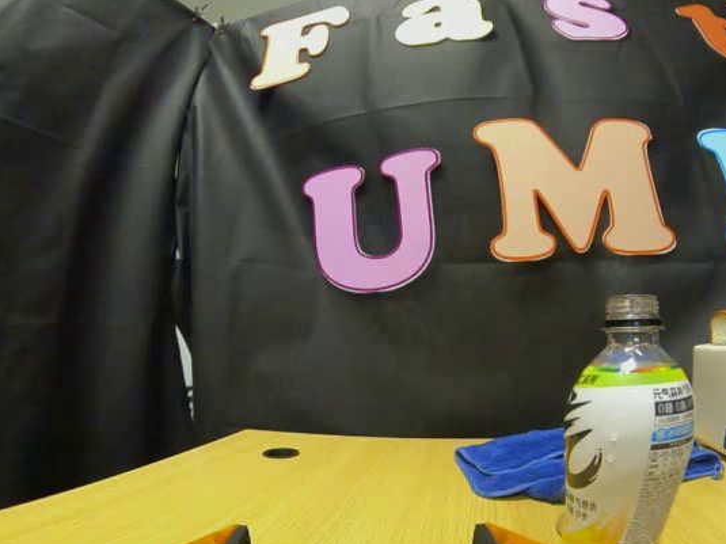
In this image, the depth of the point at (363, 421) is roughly 73.4 centimetres.
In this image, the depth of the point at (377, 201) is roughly 82.3 centimetres.
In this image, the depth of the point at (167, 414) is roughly 73.0 centimetres.
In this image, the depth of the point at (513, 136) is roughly 75.4 centimetres.
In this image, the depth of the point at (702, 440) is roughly 41.1 centimetres.
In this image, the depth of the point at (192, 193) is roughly 86.8 centimetres.
